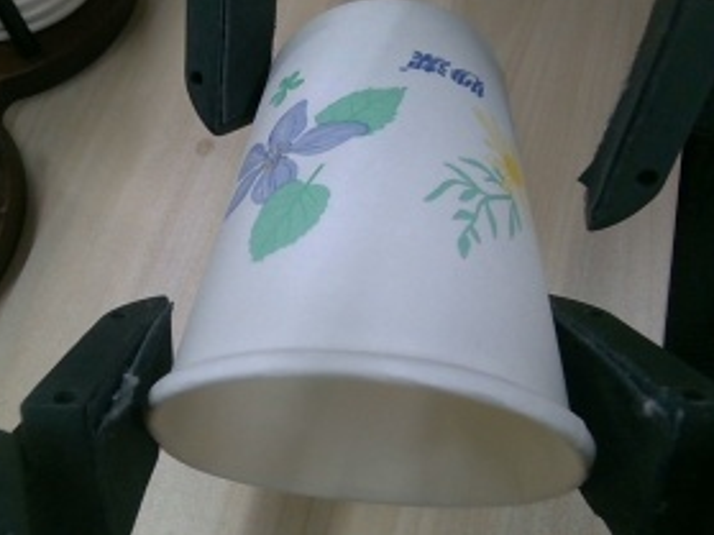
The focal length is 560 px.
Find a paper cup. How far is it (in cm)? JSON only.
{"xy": [362, 385], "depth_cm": 5.4}
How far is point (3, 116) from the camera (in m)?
0.19
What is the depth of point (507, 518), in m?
0.14
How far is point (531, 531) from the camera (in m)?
0.14
